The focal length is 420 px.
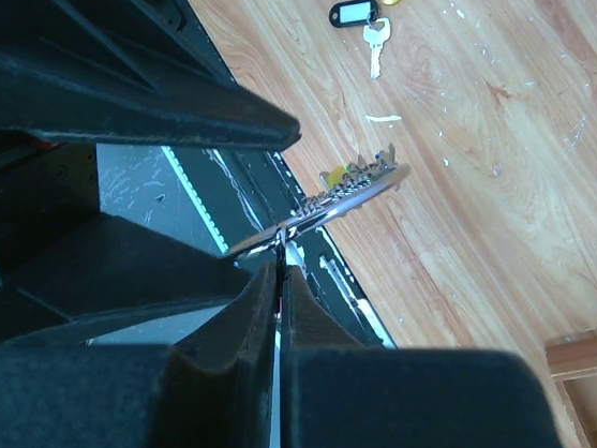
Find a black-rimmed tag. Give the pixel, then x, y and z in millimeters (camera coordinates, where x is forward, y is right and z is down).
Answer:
(353, 12), at (383, 51, -196)

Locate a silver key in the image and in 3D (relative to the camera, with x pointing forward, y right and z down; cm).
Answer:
[375,41], at (38.4, 7.2, -17.0)

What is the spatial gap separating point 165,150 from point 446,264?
347 millimetres

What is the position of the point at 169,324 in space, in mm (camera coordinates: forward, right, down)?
(557, -172, 134)

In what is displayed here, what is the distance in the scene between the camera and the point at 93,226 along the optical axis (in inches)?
6.81

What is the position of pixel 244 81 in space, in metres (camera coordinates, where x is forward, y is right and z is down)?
(0.448, -0.058, -0.153)

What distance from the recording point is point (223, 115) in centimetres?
10.9

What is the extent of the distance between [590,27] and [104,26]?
355 mm

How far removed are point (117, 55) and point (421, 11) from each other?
1.086 ft

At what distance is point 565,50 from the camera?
0.326 metres

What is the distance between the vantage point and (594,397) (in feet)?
1.195

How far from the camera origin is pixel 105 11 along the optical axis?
0.404 feet

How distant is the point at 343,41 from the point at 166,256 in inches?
12.28

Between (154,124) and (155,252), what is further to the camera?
(155,252)

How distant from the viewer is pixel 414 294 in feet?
1.369

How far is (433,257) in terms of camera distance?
402mm

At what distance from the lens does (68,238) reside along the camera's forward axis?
0.166 meters

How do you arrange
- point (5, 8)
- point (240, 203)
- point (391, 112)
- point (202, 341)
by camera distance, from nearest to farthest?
1. point (202, 341)
2. point (5, 8)
3. point (391, 112)
4. point (240, 203)

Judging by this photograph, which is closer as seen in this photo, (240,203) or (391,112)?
(391,112)
